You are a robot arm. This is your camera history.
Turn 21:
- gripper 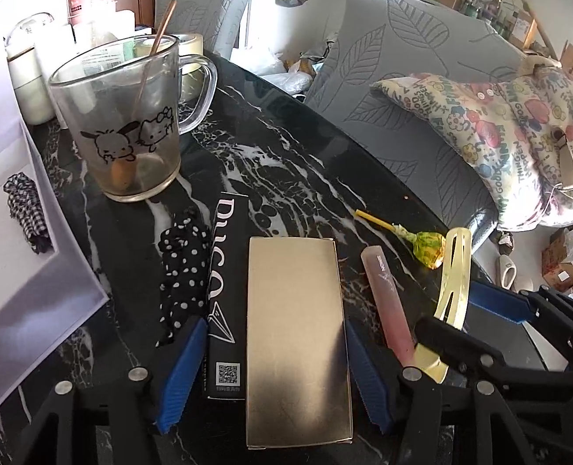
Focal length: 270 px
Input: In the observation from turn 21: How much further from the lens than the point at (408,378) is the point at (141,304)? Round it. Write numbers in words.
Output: Seven centimetres.
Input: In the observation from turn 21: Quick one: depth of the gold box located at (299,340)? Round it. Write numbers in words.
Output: Eleven centimetres.
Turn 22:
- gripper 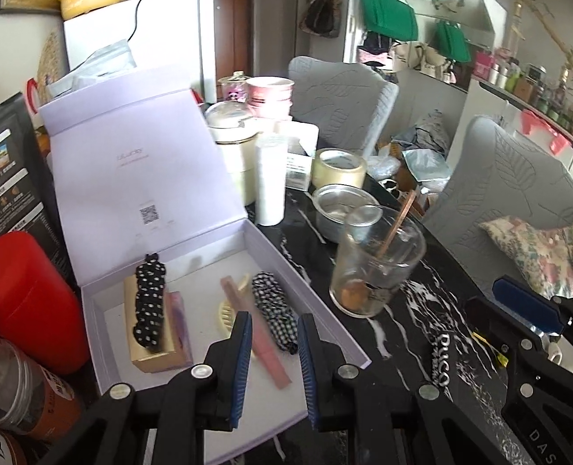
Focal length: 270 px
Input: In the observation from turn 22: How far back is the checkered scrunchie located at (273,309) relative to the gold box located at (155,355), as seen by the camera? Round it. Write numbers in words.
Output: Eight centimetres.
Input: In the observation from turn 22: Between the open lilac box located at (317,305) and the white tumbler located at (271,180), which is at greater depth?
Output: The white tumbler.
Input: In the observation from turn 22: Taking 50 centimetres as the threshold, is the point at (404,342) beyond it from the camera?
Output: No.
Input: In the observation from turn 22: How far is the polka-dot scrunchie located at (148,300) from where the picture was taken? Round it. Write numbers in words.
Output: Twenty-one centimetres.
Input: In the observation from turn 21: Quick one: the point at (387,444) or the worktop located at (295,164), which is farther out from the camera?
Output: The worktop located at (295,164).
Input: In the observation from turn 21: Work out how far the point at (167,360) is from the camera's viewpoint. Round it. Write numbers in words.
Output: Eight centimetres.
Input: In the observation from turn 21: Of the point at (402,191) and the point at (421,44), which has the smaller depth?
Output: The point at (402,191).
